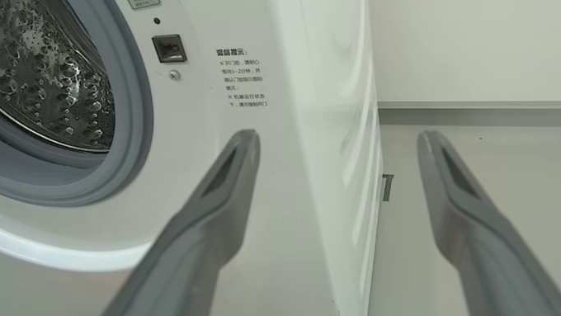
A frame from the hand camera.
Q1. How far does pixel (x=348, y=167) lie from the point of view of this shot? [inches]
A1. 19.2 in.

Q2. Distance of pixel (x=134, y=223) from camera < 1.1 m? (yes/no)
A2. Yes.

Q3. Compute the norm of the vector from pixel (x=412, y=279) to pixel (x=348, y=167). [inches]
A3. 12.0 in.

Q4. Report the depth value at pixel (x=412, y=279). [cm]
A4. 67.8 cm.

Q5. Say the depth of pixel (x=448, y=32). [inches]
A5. 33.2 in.

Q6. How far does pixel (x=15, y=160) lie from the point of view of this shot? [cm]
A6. 50.8 cm.

